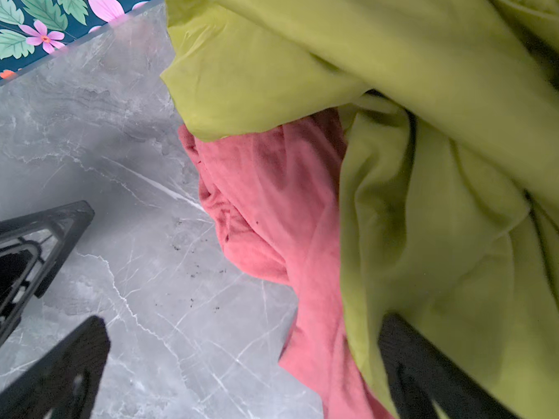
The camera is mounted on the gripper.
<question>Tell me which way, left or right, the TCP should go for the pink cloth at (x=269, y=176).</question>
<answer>Relative to the gripper, the pink cloth at (x=269, y=176) is on the right.</answer>
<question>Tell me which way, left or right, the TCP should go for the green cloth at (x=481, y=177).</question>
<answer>Relative to the gripper, the green cloth at (x=481, y=177) is on the right.</answer>
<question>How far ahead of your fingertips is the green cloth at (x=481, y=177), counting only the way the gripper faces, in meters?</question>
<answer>To be level with the green cloth at (x=481, y=177), the gripper must still advance 0.027 m.</answer>
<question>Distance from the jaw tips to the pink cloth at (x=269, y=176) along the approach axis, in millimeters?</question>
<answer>Projected onto the approach axis, the distance from the fingertips to the pink cloth at (x=269, y=176) comes to 95 mm.</answer>
